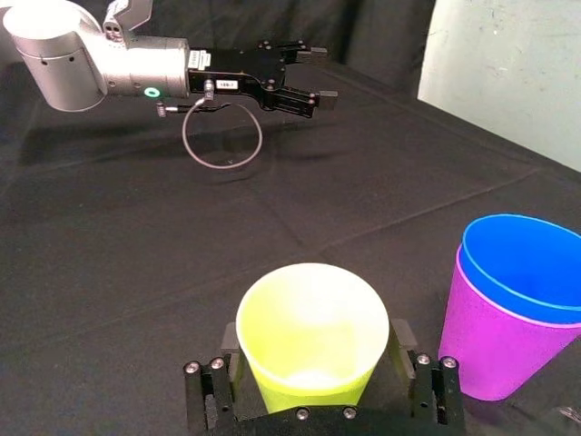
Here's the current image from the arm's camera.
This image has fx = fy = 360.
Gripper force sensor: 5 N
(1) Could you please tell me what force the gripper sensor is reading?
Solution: 5 N
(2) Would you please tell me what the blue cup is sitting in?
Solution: The blue cup is sitting inside a purple cup.
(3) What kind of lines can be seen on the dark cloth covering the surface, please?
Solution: Faint creases or fold lines
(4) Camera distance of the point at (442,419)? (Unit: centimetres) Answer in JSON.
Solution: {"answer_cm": 13.6}
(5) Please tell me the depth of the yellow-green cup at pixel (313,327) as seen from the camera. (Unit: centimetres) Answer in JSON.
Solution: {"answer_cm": 18.4}
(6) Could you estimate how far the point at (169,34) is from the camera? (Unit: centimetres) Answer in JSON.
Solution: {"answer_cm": 68.9}
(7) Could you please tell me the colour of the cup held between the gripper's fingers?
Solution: The cup between the gripper's fingers is yellow-green.
